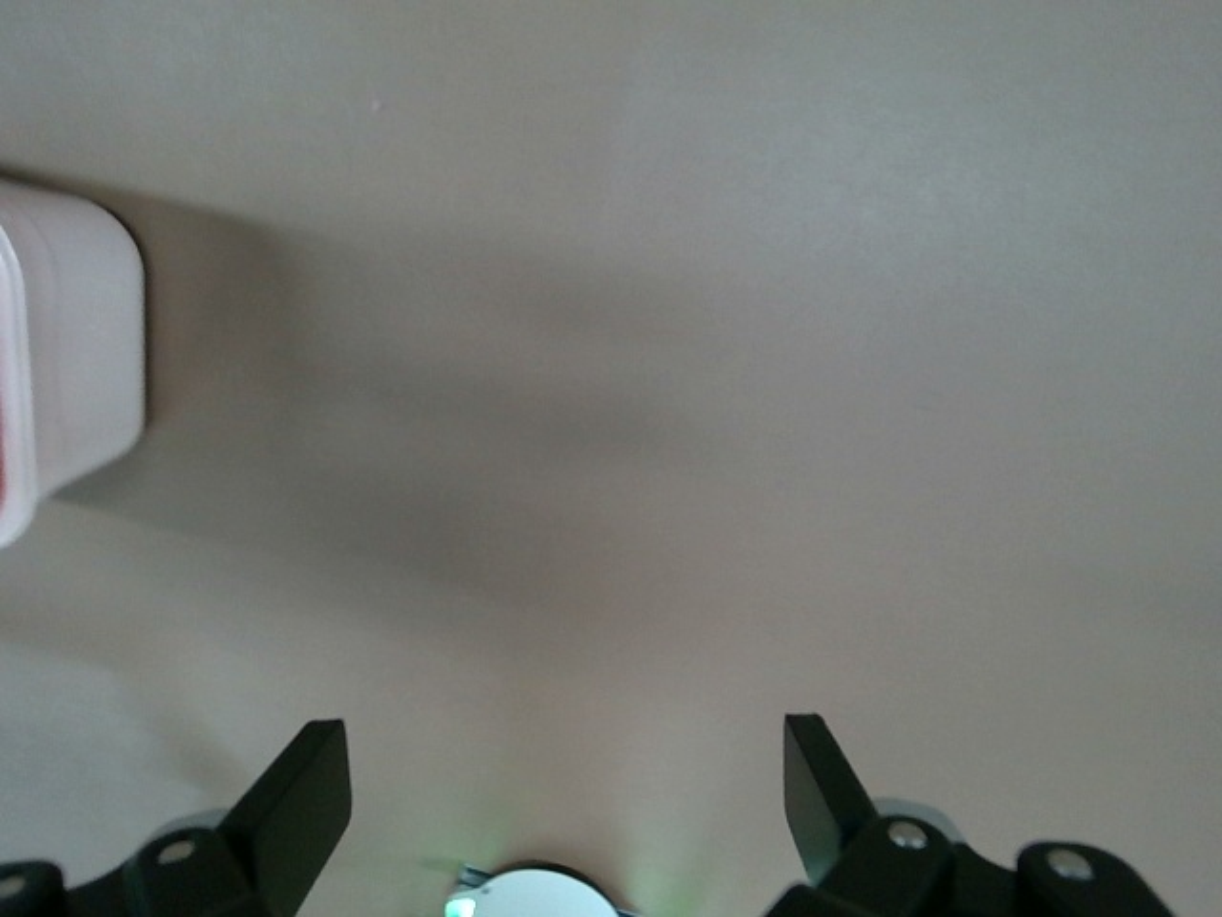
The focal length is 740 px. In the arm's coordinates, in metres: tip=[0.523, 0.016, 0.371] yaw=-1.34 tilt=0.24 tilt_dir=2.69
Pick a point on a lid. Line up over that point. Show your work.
Lid: at (20, 478)
Going straight down, the gripper lands at: (675, 389)
Error right in the image ≈ -0.384 m
Error up in the image ≈ -0.030 m
Image right, in the arm's axes = (cos(yaw), sin(yaw)) = (cos(-1.34), sin(-1.34)) = (0.229, -0.973)
Image up, in the arm's axes = (-sin(yaw), cos(yaw)) = (0.973, 0.229)
Move = error right * image right + error up * image up = -0.384 * (0.229, -0.973) + (-0.030) * (0.973, 0.229) = (-0.117, 0.367) m
New position = tip + move = (0.523, 0.016) + (-0.117, 0.367) = (0.406, 0.383) m
Length of the move = sqrt((-0.117)^2 + 0.367^2) = 0.385 m
Lined up to begin with (within 0.02 m)? 0.385 >= 0.02, so no
